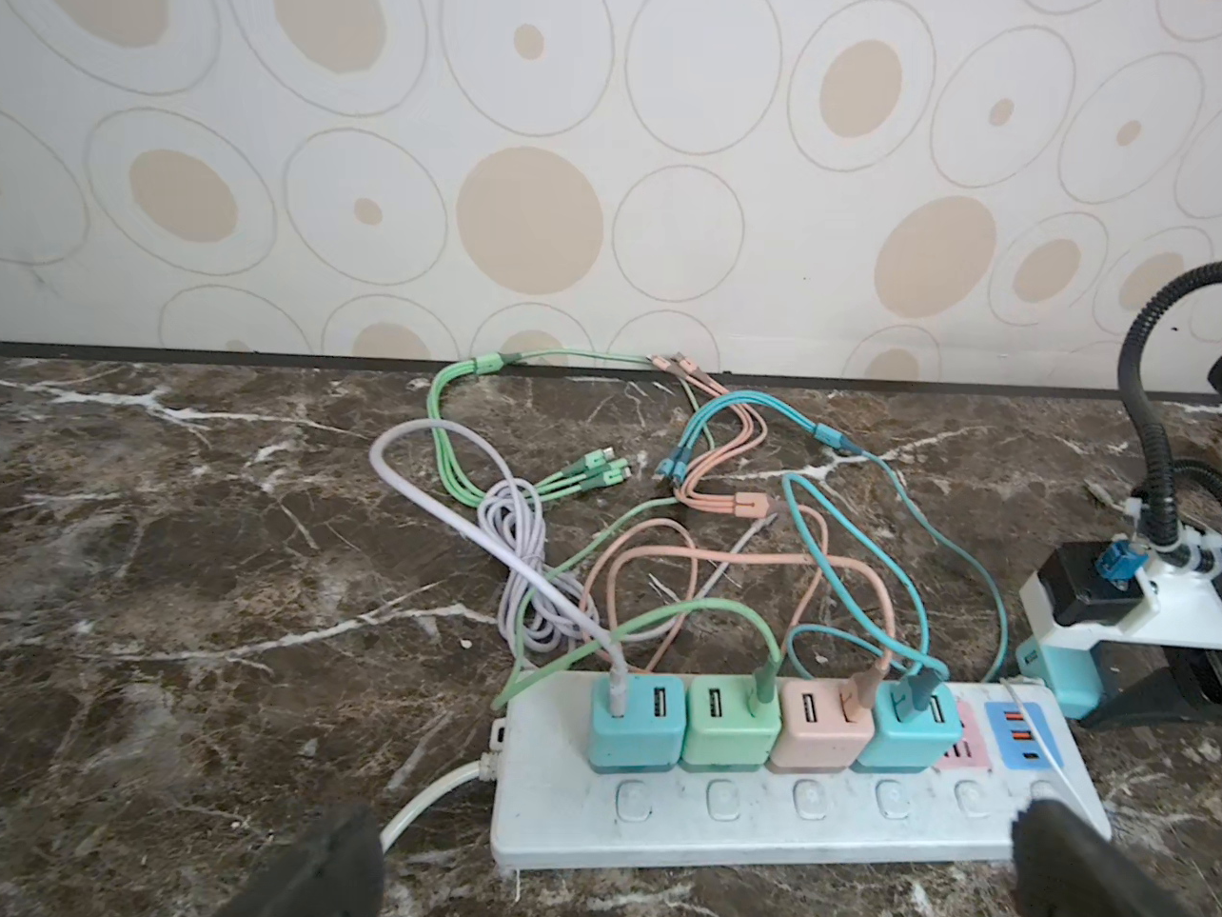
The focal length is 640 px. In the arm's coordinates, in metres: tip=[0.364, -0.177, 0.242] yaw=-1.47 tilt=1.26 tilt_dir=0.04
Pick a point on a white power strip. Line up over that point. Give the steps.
White power strip: at (573, 819)
Going straight down, the gripper lands: below the picture
Gap right in the picture ~ -0.013 m
Gap up in the picture ~ 0.070 m
Picture right, in the arm's axes = (cos(yaw), sin(yaw)) = (cos(-1.47), sin(-1.47)) = (0.101, -0.995)
Picture up, in the arm's axes = (-sin(yaw), cos(yaw)) = (0.995, 0.101)
Move = gap right * picture right + gap up * picture up = -0.013 * (0.101, -0.995) + 0.070 * (0.995, 0.101) = (0.068, 0.020) m
Target = tip + move = (0.364, -0.177) + (0.068, 0.020) = (0.432, -0.157) m
Distance to move = sqrt(0.068**2 + 0.020**2) = 0.071 m
Lined up before the move (within 0.02 m)? 0.071 >= 0.02, so no
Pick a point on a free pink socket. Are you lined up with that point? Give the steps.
Free pink socket: at (820, 744)
Going straight down, the gripper lands: below the picture
Gap right in the picture ~ 0.090 m
Gap up in the picture ~ 0.090 m
Picture right, in the arm's axes = (cos(yaw), sin(yaw)) = (cos(-1.47), sin(-1.47)) = (0.101, -0.995)
Picture up, in the arm's axes = (-sin(yaw), cos(yaw)) = (0.995, 0.101)
Move = gap right * picture right + gap up * picture up = 0.090 * (0.101, -0.995) + 0.090 * (0.995, 0.101) = (0.099, -0.080) m
Target = tip + move = (0.364, -0.177) + (0.099, -0.080) = (0.463, -0.257) m
Distance to move = sqrt(0.099**2 + (-0.080)**2) = 0.127 m
Lined up (within 0.02 m)? 0.127 >= 0.02, so no
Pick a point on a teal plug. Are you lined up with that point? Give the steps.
Teal plug: at (916, 735)
Going straight down, the gripper lands: below the picture
Gap right in the picture ~ 0.132 m
Gap up in the picture ~ 0.094 m
Picture right, in the arm's axes = (cos(yaw), sin(yaw)) = (cos(-1.47), sin(-1.47)) = (0.101, -0.995)
Picture up, in the arm's axes = (-sin(yaw), cos(yaw)) = (0.995, 0.101)
Move = gap right * picture right + gap up * picture up = 0.132 * (0.101, -0.995) + 0.094 * (0.995, 0.101) = (0.107, -0.122) m
Target = tip + move = (0.364, -0.177) + (0.107, -0.122) = (0.471, -0.299) m
Distance to move = sqrt(0.107**2 + (-0.122)**2) = 0.162 m
Lined up (within 0.02 m)? 0.162 >= 0.02, so no
